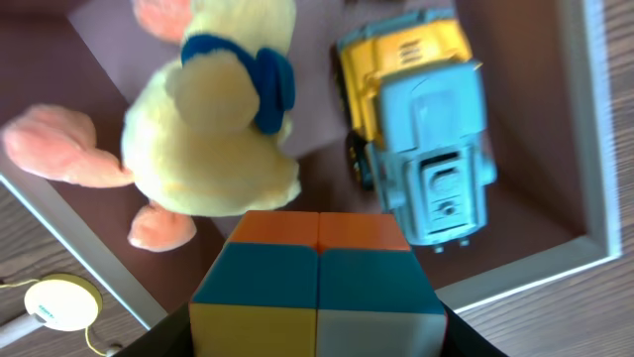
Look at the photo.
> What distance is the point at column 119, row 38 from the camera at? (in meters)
Estimated at 0.173 m.
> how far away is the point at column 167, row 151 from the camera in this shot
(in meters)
The depth is 0.128 m.
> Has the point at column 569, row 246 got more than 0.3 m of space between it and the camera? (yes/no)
No.
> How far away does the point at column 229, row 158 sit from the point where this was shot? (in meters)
Roughly 0.134 m.
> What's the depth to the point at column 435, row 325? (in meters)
It's about 0.063 m away.
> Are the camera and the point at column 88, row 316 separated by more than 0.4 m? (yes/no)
No.
